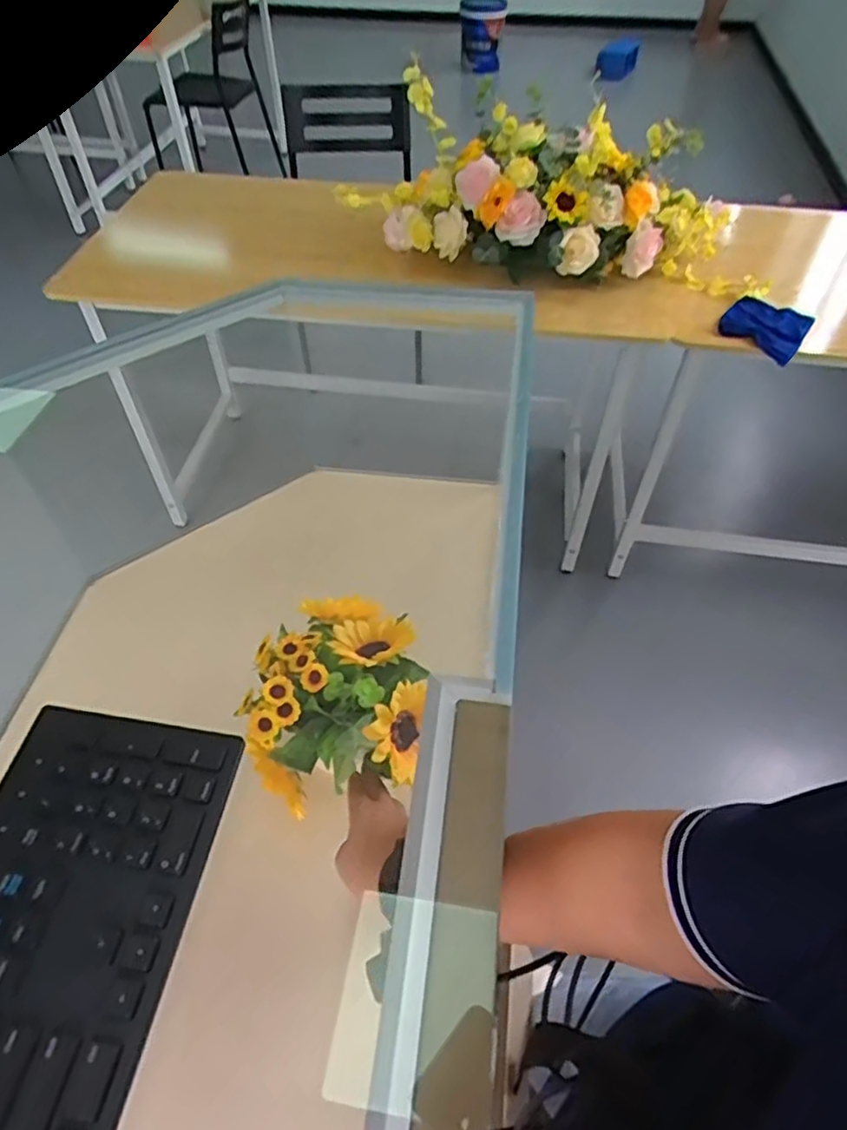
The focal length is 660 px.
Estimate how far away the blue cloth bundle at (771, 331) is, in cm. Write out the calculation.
Edge pixels: (727, 309), (800, 347)
Actual span ≈ 15.1 cm
Apparent span = √((800 − 727)² + (347 − 309)²) = 82 px
Depth = focal length × actual span / apparent span = 660 × 15.1 / 82 = 121.5 cm
